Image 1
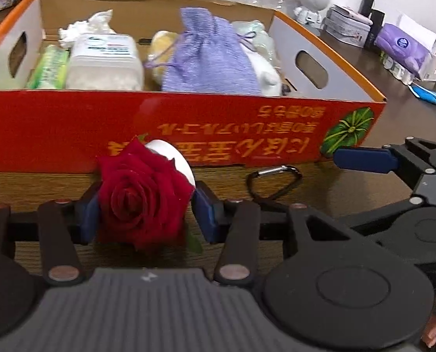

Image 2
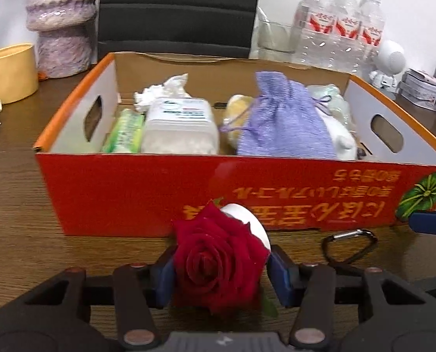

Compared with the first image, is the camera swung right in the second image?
no
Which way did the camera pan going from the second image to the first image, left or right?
right
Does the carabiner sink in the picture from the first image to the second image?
yes
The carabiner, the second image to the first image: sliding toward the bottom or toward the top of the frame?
toward the top
